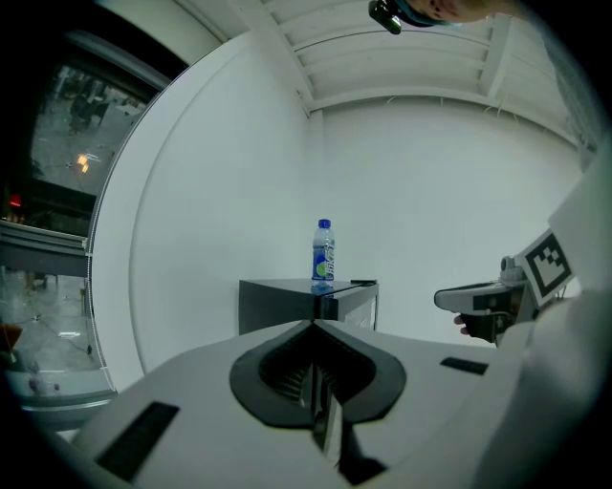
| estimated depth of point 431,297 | 707 millimeters. |
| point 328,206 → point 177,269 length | 968 millimeters. |
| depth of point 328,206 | 1054 millimeters. |
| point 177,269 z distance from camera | 314 millimeters. |
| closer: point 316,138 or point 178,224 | Point 178,224. |
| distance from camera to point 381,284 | 848 millimeters. |
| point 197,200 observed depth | 371 millimeters. |
